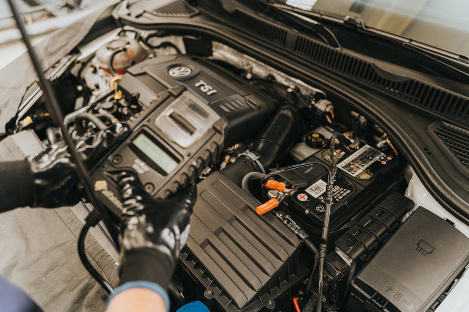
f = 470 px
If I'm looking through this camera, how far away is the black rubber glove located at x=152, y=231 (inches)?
approx. 30 in
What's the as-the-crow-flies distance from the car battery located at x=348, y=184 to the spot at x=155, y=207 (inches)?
approx. 17 in
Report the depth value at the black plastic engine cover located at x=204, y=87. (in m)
approx. 1.17 m
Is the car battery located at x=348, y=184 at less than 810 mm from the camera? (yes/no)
no
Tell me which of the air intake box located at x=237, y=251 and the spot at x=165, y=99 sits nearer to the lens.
the air intake box located at x=237, y=251
